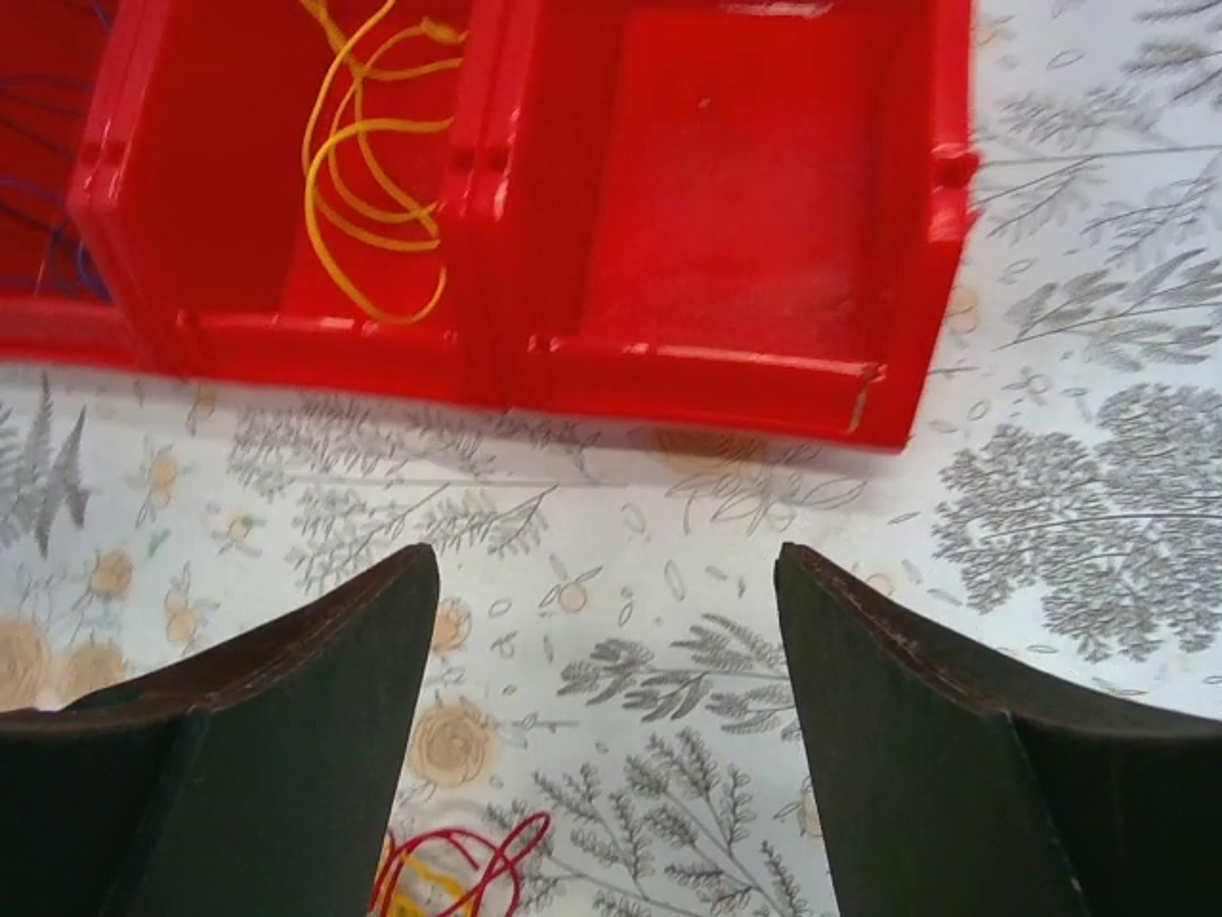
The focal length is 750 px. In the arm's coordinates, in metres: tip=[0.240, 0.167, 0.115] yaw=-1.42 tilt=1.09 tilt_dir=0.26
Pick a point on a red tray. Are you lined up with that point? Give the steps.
Red tray: pixel (707, 218)
Going straight down, the gripper lands at: (674, 588)
Error right in the picture ≈ 0.014 m
Error up in the picture ≈ 0.128 m
Picture right, in the arm's axes = (cos(yaw), sin(yaw)) = (cos(-1.42), sin(-1.42)) = (0.150, -0.989)
Picture up, in the arm's axes = (-sin(yaw), cos(yaw)) = (0.989, 0.150)
Move = error right × picture right + error up × picture up = 0.014 × (0.150, -0.989) + 0.128 × (0.989, 0.150) = (0.129, 0.005) m
Goal = tip + move = (0.240, 0.167) + (0.129, 0.005) = (0.369, 0.172) m
Distance to move = √(0.129² + 0.005²) = 0.129 m
Lined up (within 0.02 m)? 0.129 ≥ 0.02, so no
